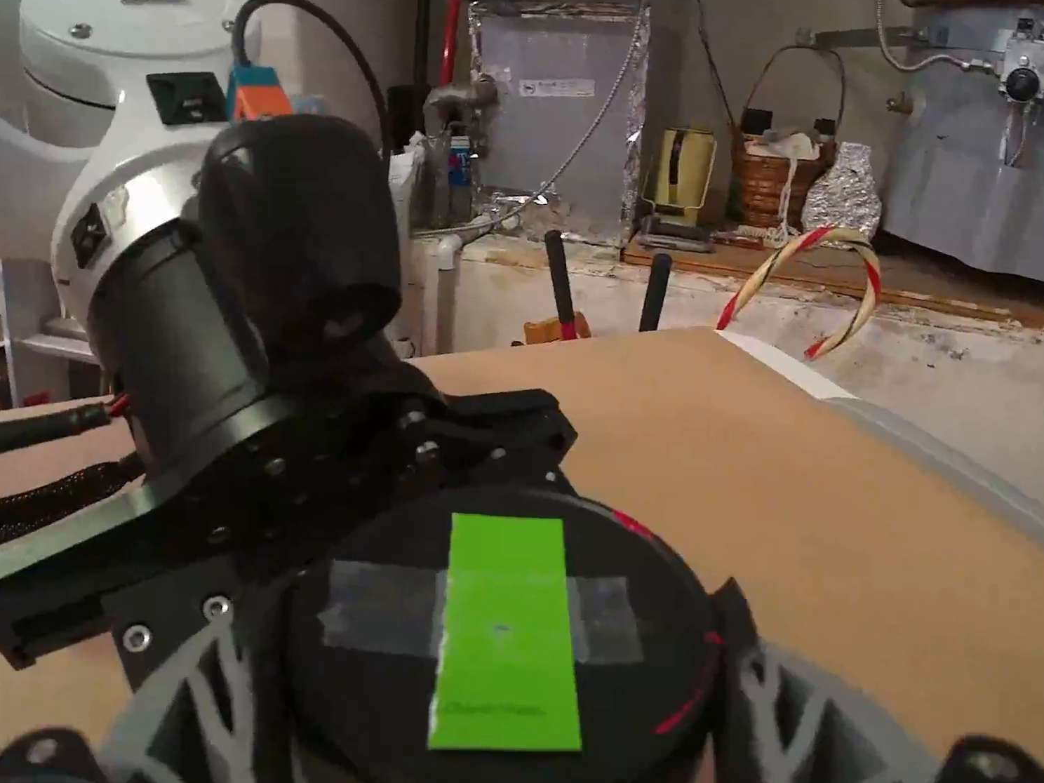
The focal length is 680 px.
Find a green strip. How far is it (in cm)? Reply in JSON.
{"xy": [504, 694], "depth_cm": 9.5}
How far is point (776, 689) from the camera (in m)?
0.09
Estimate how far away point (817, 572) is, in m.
0.24
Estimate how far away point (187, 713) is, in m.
0.09
